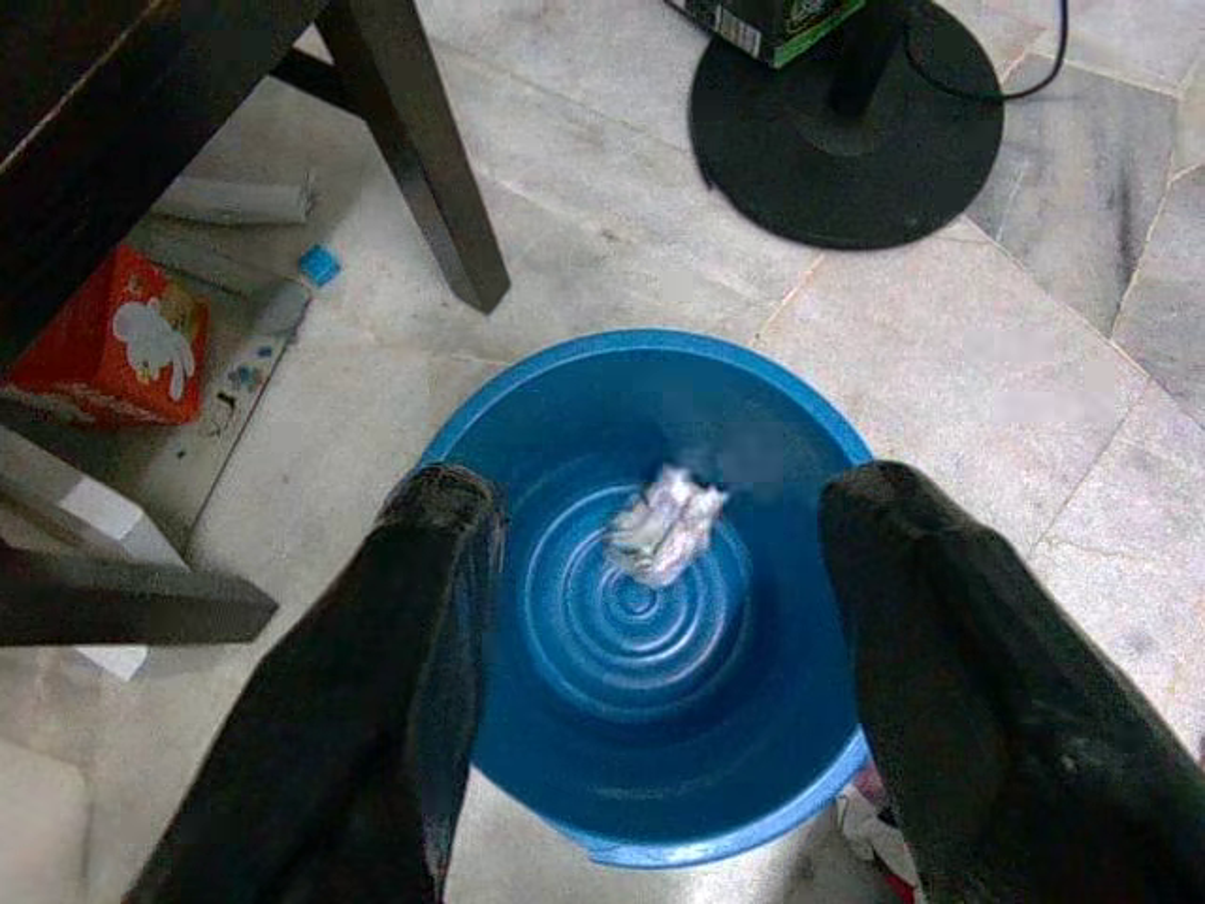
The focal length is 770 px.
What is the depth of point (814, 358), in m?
0.680
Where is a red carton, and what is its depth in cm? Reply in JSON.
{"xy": [123, 341], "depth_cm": 56.8}
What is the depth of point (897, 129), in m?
0.704
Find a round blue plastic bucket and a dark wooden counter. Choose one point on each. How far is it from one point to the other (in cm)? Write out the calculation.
Round blue plastic bucket: at (650, 624), depth ≈ 63.0 cm
Dark wooden counter: at (405, 130), depth ≈ 44.6 cm
Gap across the image ≈ 36.4 cm
Depth gap = 63.0 - 44.6 = 18.4 cm
Total distance = sqrt(gap across the image^2 + depth gap^2) = sqrt(36.4^2 + 18.4^2) = 40.8 cm
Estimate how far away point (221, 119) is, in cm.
32.8
